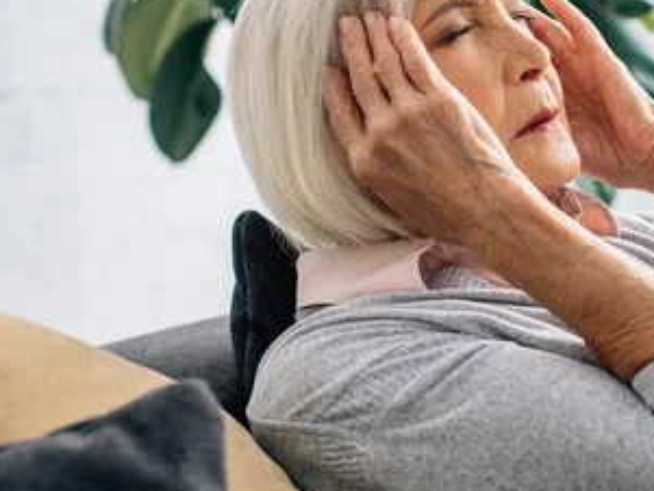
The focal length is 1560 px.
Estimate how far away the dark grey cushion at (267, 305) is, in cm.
143.8
